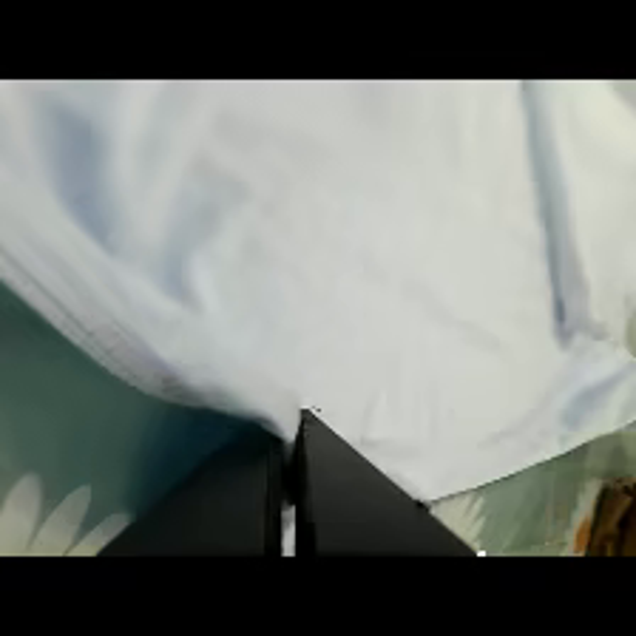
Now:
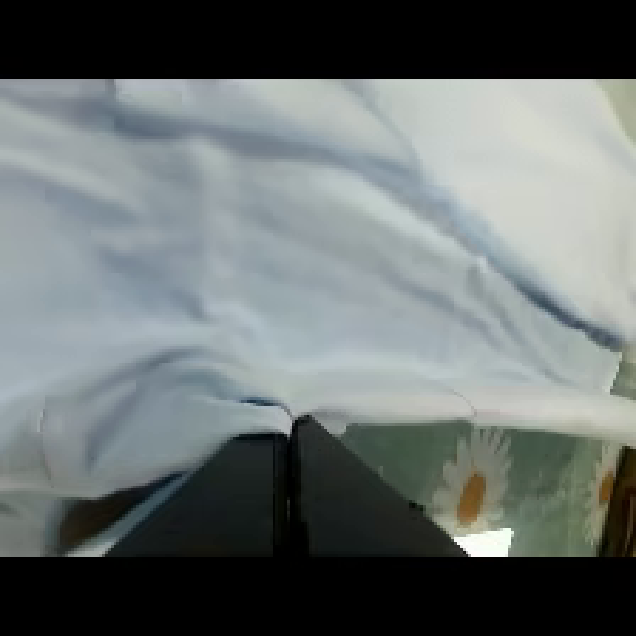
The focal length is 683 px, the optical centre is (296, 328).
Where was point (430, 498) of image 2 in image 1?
hidden
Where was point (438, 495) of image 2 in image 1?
hidden
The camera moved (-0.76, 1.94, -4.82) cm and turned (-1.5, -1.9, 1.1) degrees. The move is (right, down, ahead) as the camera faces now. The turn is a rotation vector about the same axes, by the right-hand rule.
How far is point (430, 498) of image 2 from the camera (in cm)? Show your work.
Same point in image 1: hidden, so can't triangulate
Estimated depth ≈ 45.2 cm
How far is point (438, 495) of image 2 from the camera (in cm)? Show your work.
Same point in image 1: hidden, so can't triangulate
Estimated depth ≈ 46.0 cm
